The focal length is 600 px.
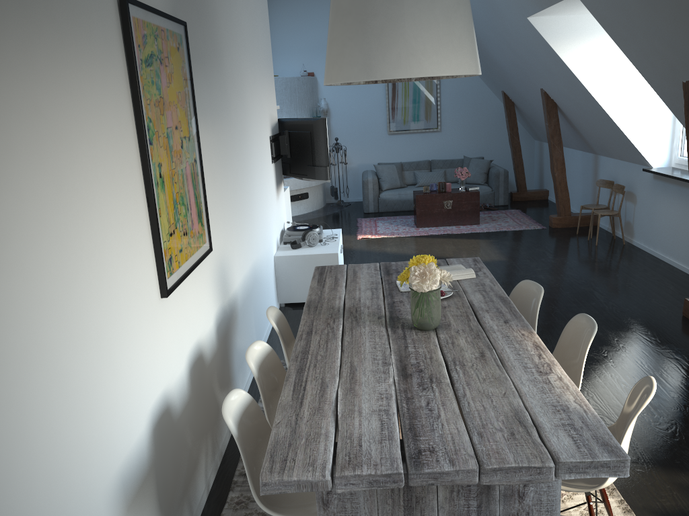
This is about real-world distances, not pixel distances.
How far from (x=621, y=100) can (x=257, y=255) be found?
433 centimetres

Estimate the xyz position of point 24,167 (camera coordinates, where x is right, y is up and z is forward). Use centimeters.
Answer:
(-83, 23, 155)

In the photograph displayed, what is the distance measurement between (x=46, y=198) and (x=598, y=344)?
13.1ft

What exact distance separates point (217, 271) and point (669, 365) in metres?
3.08

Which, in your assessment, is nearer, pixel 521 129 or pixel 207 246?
pixel 207 246

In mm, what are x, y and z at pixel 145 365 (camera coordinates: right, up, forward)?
(-766, -416, 2297)

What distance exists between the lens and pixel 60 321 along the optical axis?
1683 millimetres

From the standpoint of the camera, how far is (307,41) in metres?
10.6

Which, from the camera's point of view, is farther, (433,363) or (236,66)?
(236,66)

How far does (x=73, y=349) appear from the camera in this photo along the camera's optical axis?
5.73ft

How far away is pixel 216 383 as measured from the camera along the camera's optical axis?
10.9ft

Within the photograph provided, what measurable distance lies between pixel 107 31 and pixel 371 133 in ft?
29.9

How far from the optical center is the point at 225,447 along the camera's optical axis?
339 cm

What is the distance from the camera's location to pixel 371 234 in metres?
8.47

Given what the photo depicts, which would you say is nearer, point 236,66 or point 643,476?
point 643,476

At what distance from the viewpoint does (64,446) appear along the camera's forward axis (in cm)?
167

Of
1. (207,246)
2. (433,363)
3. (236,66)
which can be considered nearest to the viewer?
(433,363)

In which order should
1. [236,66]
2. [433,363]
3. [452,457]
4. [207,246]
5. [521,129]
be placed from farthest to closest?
[521,129]
[236,66]
[207,246]
[433,363]
[452,457]

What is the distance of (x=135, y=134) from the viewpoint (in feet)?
7.61

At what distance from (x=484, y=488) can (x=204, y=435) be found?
155 cm

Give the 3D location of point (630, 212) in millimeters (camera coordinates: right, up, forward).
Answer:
(3437, 547, 7181)

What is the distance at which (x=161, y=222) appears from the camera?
97.7 inches

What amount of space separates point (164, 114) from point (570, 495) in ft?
8.40
